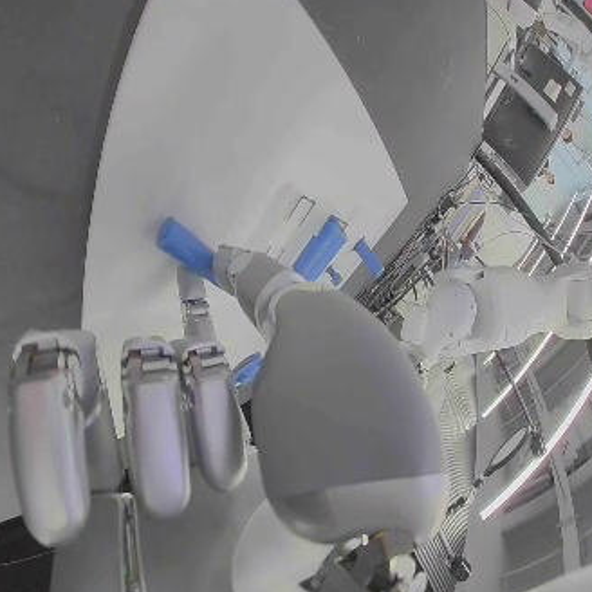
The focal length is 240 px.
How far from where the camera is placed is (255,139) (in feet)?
0.39

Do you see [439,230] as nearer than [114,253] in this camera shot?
No

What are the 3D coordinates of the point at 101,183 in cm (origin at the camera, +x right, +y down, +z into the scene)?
(-7.9, -3.9, 7.7)

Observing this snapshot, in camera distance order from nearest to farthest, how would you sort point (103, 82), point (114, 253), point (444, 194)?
point (103, 82), point (114, 253), point (444, 194)

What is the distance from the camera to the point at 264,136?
4.78 inches

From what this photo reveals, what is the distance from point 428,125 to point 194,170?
0.906 feet

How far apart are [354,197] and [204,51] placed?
0.19 m

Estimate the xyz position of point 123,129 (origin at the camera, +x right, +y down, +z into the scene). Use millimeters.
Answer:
(-64, -53, 71)

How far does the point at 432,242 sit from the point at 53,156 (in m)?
0.84

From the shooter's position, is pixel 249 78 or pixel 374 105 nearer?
pixel 249 78

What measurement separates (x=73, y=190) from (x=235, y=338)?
0.22 meters

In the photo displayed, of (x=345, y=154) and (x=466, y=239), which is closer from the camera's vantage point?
(x=345, y=154)

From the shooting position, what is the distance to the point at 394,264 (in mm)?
653

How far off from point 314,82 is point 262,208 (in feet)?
0.24

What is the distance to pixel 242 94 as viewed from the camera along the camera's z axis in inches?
3.84

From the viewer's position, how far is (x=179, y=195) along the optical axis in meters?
0.11

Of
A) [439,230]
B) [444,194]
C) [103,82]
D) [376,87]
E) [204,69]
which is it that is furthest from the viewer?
[439,230]

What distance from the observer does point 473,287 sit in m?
0.35

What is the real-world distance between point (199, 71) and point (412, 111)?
212 mm

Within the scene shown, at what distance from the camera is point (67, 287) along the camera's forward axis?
0.09 m

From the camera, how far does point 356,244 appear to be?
0.31 meters

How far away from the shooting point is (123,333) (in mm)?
141

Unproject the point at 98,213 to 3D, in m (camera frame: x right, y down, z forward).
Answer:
(-0.086, -0.031, 0.083)
